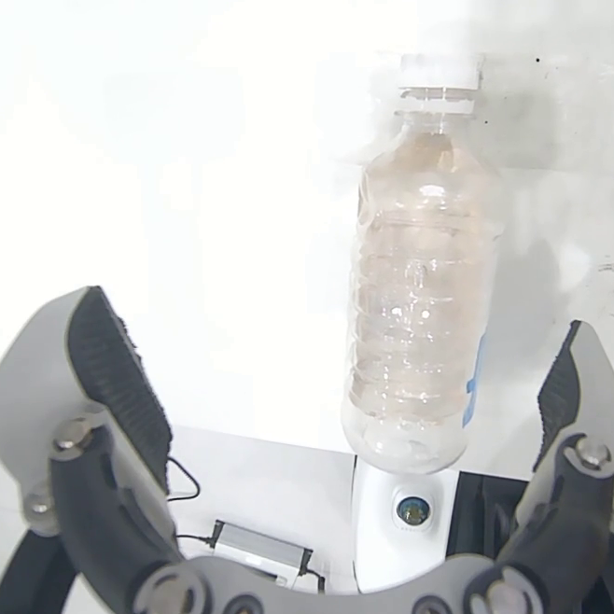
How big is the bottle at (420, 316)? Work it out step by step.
Real size ≈ 17.4 cm
Edge pixels: (405, 472), (446, 57)
Apparent size = √((446 − 405)² + (472 − 57)²) = 417 px
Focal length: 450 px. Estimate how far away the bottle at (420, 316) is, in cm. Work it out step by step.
Depth = focal length × real size / apparent size = 450 × 17.4 / 417 = 18.8 cm
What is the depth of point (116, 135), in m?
0.224
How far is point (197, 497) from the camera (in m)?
1.194
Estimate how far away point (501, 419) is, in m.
0.267
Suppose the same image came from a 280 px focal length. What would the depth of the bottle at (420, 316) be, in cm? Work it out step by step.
Depth = focal length × real size / apparent size = 280 × 17.4 / 417 = 11.7 cm
